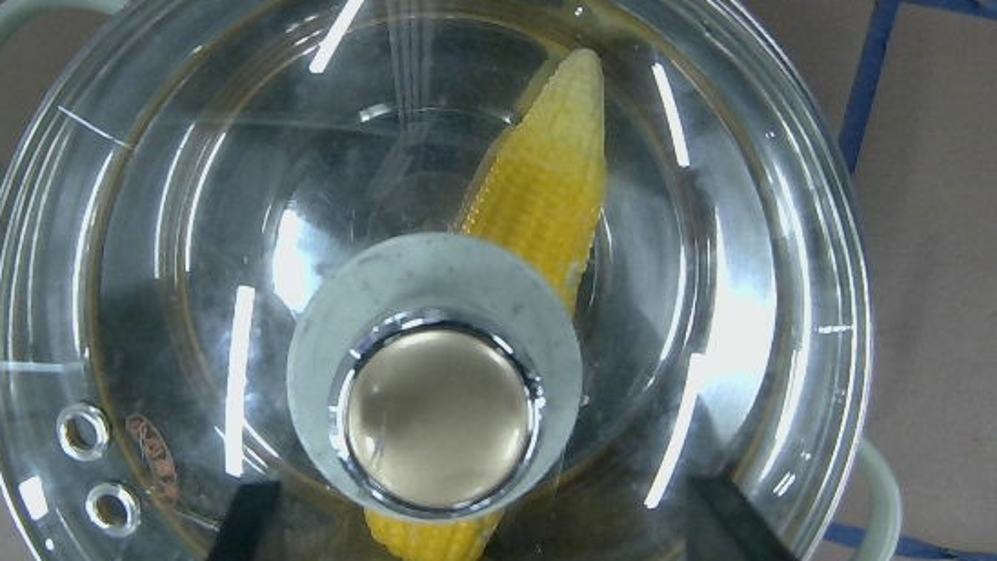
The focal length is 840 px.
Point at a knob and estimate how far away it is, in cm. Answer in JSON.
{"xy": [441, 414], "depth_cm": 17.2}
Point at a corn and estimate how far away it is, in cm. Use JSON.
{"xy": [550, 181], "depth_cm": 27.1}
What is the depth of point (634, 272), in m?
0.303
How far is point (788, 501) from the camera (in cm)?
24.5
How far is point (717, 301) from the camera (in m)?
0.273
